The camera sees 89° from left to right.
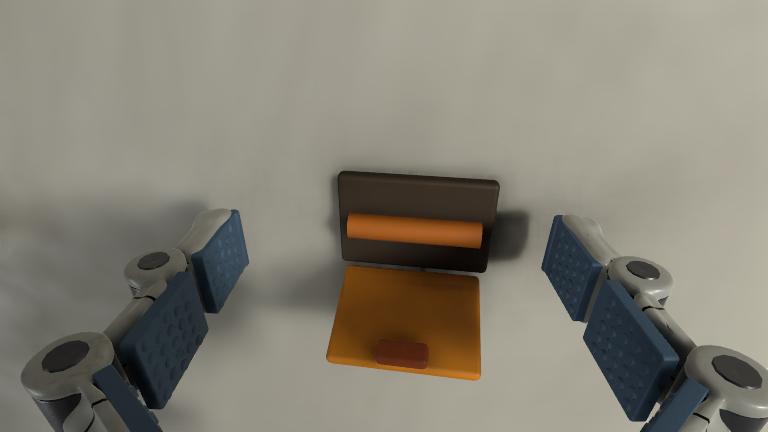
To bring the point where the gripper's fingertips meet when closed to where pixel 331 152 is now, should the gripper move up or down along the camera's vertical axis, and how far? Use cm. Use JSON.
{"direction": "up", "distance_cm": 3.2}

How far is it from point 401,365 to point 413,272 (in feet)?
0.126

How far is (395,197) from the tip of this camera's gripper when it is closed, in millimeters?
17

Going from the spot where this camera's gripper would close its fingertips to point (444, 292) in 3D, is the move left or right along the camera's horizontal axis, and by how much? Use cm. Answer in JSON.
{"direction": "right", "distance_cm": 1.9}

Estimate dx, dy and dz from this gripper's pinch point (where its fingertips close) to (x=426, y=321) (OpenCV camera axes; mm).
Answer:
(12, 31, 5)

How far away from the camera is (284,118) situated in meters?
0.145

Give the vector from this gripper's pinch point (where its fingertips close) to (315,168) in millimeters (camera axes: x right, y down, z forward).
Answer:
(-30, -26, 14)

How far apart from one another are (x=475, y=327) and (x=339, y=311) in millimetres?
50

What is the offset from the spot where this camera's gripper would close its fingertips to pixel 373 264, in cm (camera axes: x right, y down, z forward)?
(-0.8, 1.3, 3.2)

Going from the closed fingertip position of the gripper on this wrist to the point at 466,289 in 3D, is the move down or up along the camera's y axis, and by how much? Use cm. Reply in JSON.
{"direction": "down", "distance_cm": 2.1}

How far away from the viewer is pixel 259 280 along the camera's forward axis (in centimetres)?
18.6

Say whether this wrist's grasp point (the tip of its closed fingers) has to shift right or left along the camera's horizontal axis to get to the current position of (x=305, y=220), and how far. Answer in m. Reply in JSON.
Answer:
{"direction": "left", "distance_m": 0.037}

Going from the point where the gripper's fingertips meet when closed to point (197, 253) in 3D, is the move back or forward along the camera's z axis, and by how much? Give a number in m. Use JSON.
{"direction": "back", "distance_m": 0.028}

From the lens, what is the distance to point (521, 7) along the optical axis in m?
0.118

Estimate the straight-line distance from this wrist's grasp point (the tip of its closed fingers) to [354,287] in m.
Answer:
0.030

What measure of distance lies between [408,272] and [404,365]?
3.8 cm

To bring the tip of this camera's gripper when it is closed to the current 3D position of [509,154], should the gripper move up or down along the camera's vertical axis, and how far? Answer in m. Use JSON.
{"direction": "up", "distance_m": 0.030}

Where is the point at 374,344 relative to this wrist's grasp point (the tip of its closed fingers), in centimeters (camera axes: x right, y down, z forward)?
(-0.7, 3.8, 0.0)

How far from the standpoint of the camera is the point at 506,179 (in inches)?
5.69

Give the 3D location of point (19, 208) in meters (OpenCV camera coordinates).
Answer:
(-0.171, -0.004, 0.186)
